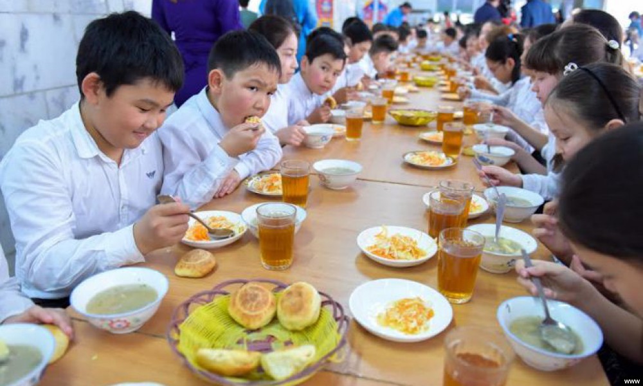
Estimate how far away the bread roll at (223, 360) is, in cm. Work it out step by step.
Edge pixels: (195, 358), (259, 362)
Real span ≈ 11.6 cm
Span in the image = sqrt((259 - 195)^2 + (362 - 358)^2) = 64 px
Focal length ≈ 430 px
Depth = focal length * real span / span in the image = 430 * 11.6 / 64 = 77.9 cm
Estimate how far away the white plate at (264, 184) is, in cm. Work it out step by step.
Edge pixels: (245, 184), (282, 184)
Real span ≈ 15.4 cm
Span in the image = 282 - 245 = 37 px
Depth = focal length * real span / span in the image = 430 * 15.4 / 37 = 179.0 cm
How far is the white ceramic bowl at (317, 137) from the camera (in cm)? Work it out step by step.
Edge pixels: (304, 132), (334, 132)
Real span ≈ 17.7 cm
Span in the image = 334 - 304 = 30 px
Depth = focal length * real span / span in the image = 430 * 17.7 / 30 = 253.7 cm
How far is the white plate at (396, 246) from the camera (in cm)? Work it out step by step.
Edge pixels: (357, 246), (437, 246)
Real span ≈ 25.4 cm
Span in the image = 437 - 357 = 80 px
Depth = focal length * real span / span in the image = 430 * 25.4 / 80 = 136.5 cm
